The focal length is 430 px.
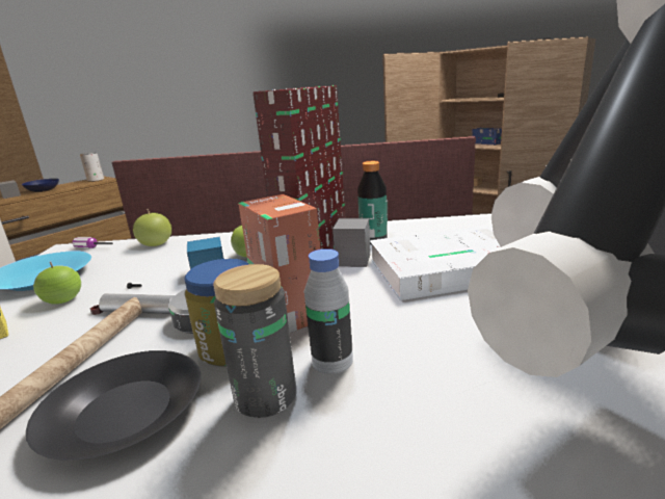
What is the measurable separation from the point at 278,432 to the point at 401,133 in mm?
1742

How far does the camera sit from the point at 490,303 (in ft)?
1.074

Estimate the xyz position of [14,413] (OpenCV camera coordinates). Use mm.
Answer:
(-310, 160, 428)

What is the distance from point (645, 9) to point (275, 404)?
1.515 feet

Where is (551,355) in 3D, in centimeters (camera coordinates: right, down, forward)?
(15.4, 7.4, 29.4)

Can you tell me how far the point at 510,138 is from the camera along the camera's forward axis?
1.664 meters

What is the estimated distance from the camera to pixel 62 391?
1.451 feet

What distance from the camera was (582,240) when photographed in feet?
0.988

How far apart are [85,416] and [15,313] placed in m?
0.336

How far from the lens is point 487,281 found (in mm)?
324

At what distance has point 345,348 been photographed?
455mm

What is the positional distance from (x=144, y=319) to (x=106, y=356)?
85mm

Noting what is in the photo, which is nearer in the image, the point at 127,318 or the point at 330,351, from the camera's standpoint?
the point at 330,351

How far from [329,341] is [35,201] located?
1720 millimetres

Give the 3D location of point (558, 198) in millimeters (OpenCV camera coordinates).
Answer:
(179, -41, 331)

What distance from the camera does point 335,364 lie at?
0.455 m

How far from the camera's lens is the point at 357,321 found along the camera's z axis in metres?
0.555

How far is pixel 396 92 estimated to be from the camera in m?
1.867

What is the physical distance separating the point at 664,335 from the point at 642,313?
2.3 centimetres
